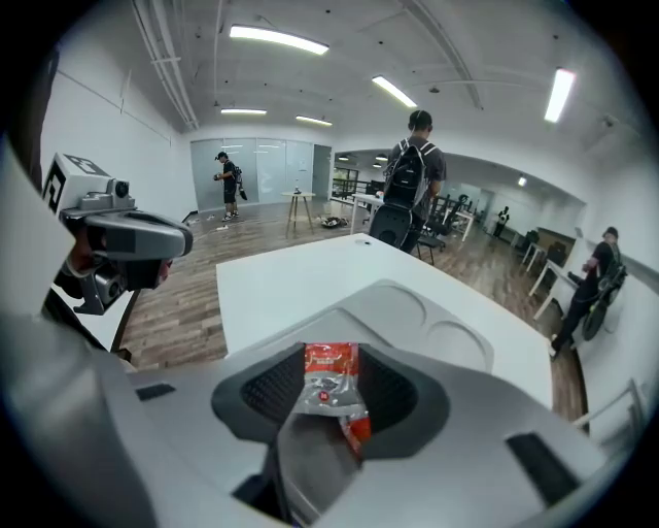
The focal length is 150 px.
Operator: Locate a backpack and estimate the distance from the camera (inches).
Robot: (411, 170), 38.9 inches
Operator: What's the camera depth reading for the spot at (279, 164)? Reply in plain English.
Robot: It's about 183.7 inches away.
